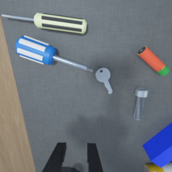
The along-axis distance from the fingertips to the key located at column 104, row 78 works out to 8.5 centimetres.
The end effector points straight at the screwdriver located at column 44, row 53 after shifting 4.3 centimetres to the left and 8.2 centimetres up.
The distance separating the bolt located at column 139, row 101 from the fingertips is 11.9 centimetres.
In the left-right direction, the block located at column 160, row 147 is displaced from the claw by 13.7 centimetres to the right.
